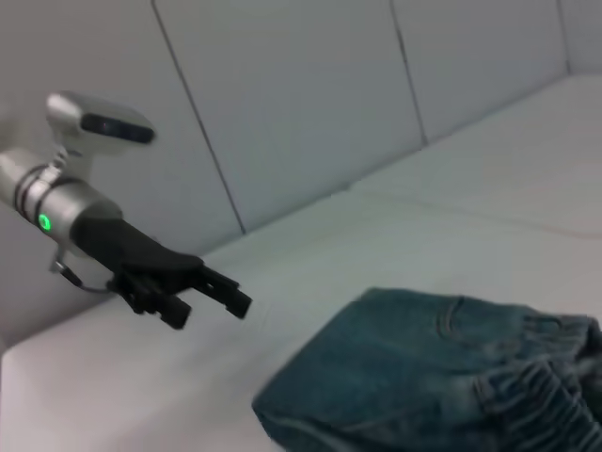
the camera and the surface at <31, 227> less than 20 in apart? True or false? False
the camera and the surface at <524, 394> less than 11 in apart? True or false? False
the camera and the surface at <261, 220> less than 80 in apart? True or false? True
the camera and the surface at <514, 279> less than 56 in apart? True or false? True
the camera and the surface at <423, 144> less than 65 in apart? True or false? True
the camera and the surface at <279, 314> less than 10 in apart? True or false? False
